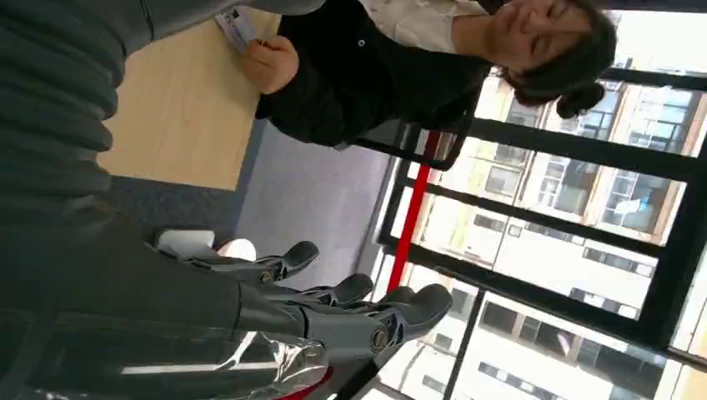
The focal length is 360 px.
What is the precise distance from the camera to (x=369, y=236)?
3538 mm

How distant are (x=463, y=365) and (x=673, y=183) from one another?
2.296 meters

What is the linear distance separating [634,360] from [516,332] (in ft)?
2.837

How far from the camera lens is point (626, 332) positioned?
2.779 m

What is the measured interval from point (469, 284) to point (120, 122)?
3.342m

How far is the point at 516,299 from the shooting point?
3.129m

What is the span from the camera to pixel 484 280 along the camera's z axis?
10.750ft

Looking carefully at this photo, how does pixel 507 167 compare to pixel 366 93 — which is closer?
pixel 366 93

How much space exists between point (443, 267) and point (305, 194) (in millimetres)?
1740

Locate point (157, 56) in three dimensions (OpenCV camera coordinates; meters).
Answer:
(-0.265, -0.197, 0.481)

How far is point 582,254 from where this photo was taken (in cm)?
298.2

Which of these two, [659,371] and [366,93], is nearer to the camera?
[366,93]

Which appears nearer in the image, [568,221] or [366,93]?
[366,93]

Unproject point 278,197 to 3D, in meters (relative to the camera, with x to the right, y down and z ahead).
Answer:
(-0.430, -0.032, 2.066)

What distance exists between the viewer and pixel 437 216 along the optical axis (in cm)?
355.6

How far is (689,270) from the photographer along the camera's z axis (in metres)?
2.596

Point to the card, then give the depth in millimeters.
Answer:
(235, 25), 571 millimeters

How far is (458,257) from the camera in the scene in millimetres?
3447
